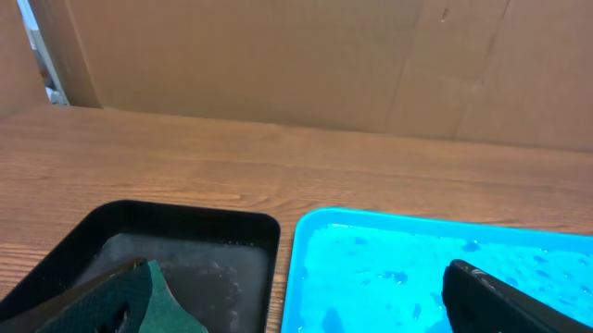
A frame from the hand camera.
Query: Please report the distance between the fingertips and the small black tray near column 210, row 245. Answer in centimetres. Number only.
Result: 24.4
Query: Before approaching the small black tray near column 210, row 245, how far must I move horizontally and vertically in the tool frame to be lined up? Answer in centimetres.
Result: 9.1 left, 14.1 down
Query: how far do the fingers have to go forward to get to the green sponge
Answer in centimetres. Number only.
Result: 7.4
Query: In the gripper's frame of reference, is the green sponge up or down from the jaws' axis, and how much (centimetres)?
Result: 12.2 down
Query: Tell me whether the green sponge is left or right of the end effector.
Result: left
